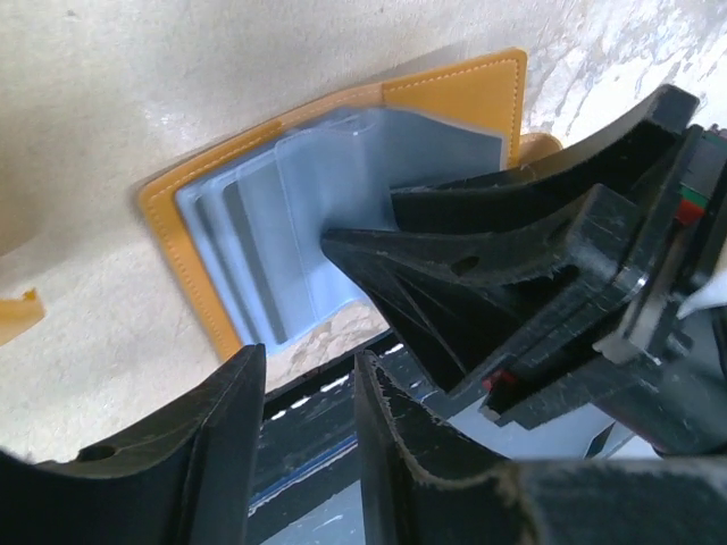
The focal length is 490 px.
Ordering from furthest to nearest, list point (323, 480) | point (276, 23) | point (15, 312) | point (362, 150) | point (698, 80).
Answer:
point (698, 80)
point (323, 480)
point (362, 150)
point (276, 23)
point (15, 312)

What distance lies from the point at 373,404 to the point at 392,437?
0.057 feet

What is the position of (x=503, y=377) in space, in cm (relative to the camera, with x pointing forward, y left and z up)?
(16.3, -4.6, -3.5)

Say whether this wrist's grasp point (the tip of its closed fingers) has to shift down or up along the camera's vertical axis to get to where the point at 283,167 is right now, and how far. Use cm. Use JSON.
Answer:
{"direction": "up", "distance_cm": 6.5}

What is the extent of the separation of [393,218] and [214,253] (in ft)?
0.255

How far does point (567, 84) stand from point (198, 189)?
8.28 inches

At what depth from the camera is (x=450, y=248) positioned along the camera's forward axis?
15.5 centimetres

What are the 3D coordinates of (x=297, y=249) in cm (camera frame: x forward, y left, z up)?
(20.2, 2.8, 1.0)

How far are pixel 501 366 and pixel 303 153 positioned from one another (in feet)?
0.335

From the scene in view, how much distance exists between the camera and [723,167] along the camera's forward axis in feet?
0.401

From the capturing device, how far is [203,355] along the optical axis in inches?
8.44

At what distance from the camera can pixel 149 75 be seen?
0.474ft

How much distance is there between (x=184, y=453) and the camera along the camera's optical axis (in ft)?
0.226

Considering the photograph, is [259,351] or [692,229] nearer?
[692,229]

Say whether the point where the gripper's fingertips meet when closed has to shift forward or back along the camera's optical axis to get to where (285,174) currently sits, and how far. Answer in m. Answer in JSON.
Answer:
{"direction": "forward", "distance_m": 0.035}

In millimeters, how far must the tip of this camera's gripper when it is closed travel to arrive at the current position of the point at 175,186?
75

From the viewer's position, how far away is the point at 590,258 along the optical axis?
4.13 inches

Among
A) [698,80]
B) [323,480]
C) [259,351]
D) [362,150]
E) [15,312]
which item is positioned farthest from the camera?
[698,80]

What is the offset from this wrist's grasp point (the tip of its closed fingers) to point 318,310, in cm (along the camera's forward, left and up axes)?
(8.0, 0.4, 0.8)

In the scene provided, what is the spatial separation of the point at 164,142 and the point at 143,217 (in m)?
0.028

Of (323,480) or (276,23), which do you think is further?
(323,480)

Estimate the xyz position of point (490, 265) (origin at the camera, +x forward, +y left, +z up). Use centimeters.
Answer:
(13.5, -3.4, 0.2)

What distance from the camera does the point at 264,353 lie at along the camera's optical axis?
0.140 m

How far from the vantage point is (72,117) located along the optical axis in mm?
137

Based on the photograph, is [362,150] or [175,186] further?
[362,150]

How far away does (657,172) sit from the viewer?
0.127m

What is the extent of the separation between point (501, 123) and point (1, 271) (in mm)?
209
